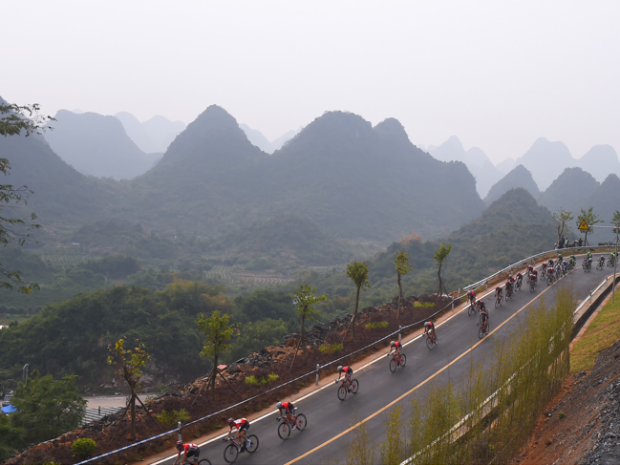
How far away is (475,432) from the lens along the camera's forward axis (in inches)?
441

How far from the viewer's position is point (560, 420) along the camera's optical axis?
14.9 m

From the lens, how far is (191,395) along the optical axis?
17.3 m

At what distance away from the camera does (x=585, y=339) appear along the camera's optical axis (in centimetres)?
2189

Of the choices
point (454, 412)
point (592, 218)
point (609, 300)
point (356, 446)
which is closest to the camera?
point (356, 446)

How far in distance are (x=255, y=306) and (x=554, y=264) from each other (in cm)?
4212

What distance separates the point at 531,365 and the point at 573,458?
8.11 feet

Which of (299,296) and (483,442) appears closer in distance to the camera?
(483,442)

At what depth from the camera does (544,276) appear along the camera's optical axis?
36169 millimetres

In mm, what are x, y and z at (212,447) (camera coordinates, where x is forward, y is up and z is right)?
(14622, -7040, -3186)

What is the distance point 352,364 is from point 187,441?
893cm

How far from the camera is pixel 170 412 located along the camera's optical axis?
1624 cm

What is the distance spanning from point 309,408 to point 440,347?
8.83m

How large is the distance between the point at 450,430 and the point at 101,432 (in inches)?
465

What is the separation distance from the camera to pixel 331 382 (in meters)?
19.6

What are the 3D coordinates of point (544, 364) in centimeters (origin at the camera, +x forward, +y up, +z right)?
(1387, -414, 735)

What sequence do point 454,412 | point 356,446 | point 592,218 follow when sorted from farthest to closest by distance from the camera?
point 592,218, point 454,412, point 356,446

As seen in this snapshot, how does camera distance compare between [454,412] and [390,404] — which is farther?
[390,404]

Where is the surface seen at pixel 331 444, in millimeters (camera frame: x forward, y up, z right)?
(14544, -6935, 689)

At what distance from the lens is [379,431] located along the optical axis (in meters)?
15.3

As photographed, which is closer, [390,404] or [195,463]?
[195,463]

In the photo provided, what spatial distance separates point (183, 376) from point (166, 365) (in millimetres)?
2651

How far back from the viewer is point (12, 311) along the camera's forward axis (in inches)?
3020
